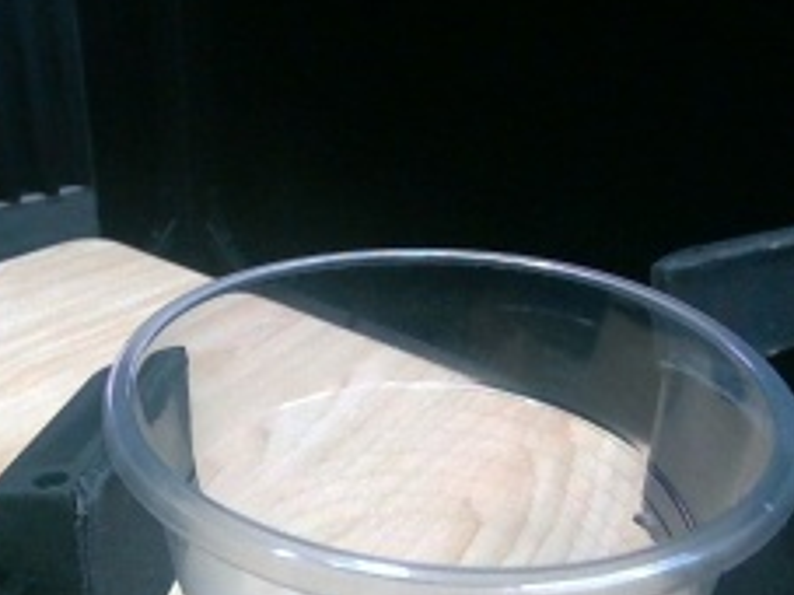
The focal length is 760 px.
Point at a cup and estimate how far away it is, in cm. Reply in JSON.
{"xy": [459, 453], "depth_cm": 14.0}
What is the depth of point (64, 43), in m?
2.233
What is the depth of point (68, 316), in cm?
42.6
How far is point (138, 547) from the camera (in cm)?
8.4
